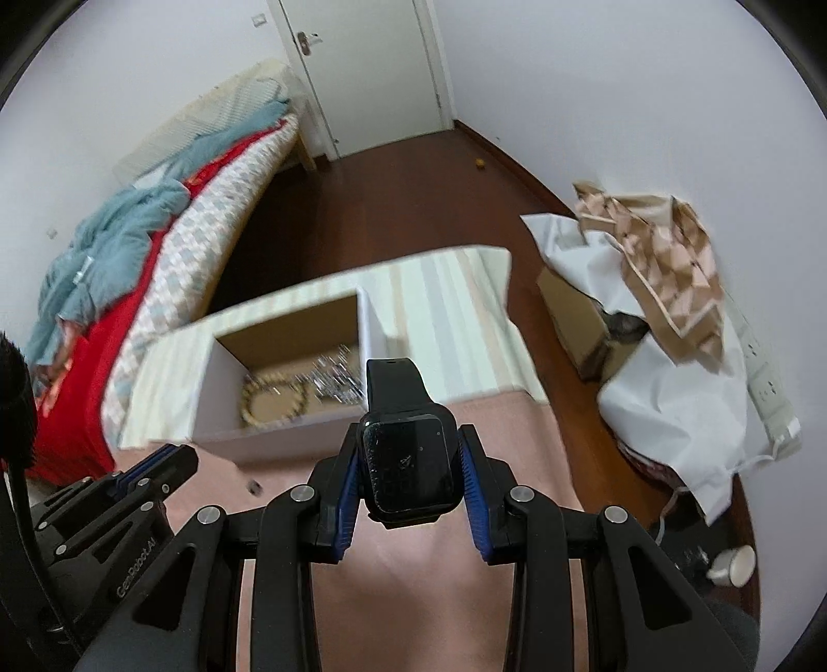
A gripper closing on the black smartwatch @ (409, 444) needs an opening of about 3.3 cm.
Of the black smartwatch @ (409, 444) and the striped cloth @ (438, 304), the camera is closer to the black smartwatch.
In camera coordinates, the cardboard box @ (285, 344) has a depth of 31.9 cm.
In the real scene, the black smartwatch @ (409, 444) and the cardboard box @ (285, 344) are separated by 25.9 cm, point to point.
